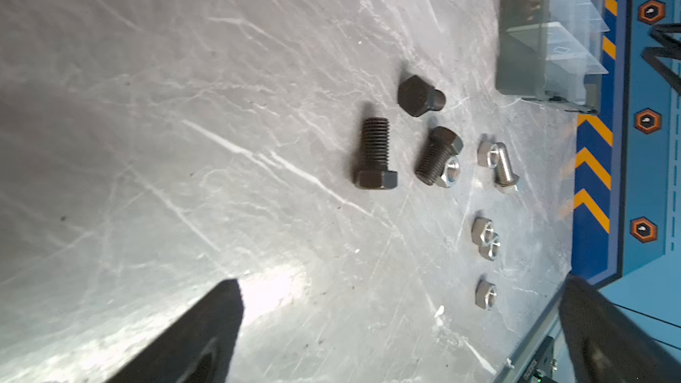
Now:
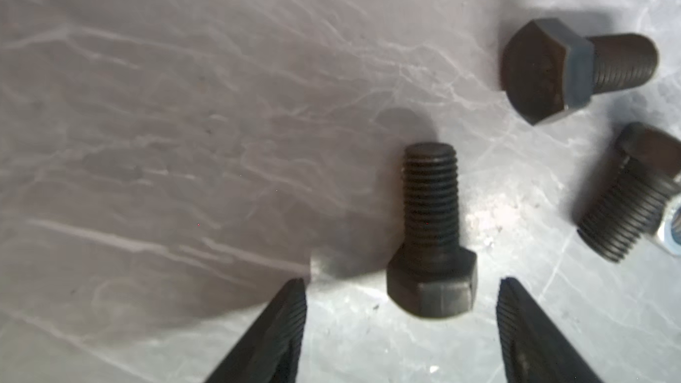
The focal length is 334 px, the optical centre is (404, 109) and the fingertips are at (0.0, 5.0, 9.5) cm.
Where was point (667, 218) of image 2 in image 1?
[446, 168]
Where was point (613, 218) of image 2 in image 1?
[431, 164]
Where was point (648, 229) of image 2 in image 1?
[439, 174]
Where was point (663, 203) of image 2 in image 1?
[446, 158]
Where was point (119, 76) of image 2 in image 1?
[257, 51]
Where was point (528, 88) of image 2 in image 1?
[412, 100]
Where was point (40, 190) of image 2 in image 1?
[196, 102]
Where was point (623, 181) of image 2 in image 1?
[433, 148]
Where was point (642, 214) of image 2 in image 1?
[440, 162]
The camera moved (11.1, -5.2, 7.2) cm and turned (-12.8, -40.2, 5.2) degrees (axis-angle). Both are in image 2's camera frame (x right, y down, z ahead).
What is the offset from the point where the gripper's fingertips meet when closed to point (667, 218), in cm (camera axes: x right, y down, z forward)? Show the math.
Match in image 1: (446, 168)
Lens distortion: small
Without the rotation = (446, 168) rotated by (12.8, 40.2, -5.2) degrees = (768, 78)
Parallax in y = 78 - 218 = -140 px
Pixels from centre = 78 - 109 = -31 px
Depth = (focal length · move down - pixels from centre · move ahead) / parallax = (334 · (-5.2) - (-31) · 7.2) / (-140) = (-1736.8 - (-223.2)) / (-140) = -1513.6 / (-140) = 10.8 cm
Right of the camera ≈ 8.5 cm
Down from the camera ≈ 3.4 cm
Offset = (right, down, depth) - fingertips = (8.5, 3.4, 10.8) - (0.0, 5.0, 9.5) = (8.5, -1.6, 1.3) cm
Between the fingers? no
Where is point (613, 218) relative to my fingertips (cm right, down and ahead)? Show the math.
Match in image 1: (431, 164)
Lens distortion: small
Without the rotation = (431, 164) rotated by (12.8, 40.2, -5.2) degrees = (738, 74)
Parallax in y = 74 - 218 = -144 px
Pixels from centre = 74 - 109 = -35 px
Depth = (focal length · move down - pixels from centre · move ahead) / parallax = (334 · (-5.2) - (-35) · 7.2) / (-144) = (-1736.8 - (-252)) / (-144) = -1484.8 / (-144) = 10.3 cm
Right of the camera ≈ 6.5 cm
Down from the camera ≈ 3.2 cm
Offset = (right, down, depth) - fingertips = (6.5, 3.2, 10.3) - (0.0, 5.0, 9.5) = (6.5, -1.8, 0.8) cm
Between the fingers? no
